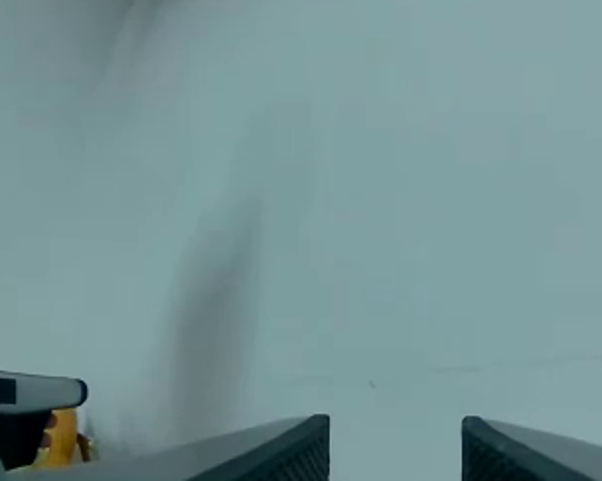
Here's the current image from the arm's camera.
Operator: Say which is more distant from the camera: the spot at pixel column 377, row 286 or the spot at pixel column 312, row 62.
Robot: the spot at pixel column 312, row 62
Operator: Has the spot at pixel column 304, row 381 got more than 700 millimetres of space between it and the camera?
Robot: no
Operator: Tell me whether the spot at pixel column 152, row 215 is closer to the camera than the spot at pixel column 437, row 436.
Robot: no
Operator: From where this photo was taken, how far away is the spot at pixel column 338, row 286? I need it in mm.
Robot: about 445 millimetres
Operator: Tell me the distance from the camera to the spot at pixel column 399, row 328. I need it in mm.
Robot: about 380 millimetres
